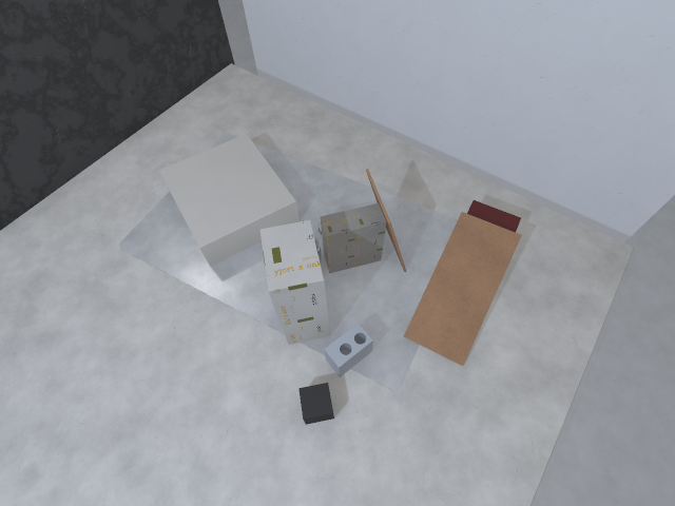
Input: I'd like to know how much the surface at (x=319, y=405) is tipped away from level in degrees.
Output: 0°
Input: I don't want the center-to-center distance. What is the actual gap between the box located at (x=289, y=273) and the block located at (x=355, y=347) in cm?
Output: 3 cm
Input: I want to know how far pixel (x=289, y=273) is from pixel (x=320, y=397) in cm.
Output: 21 cm
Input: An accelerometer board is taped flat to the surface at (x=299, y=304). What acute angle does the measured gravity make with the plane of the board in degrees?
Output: 0°
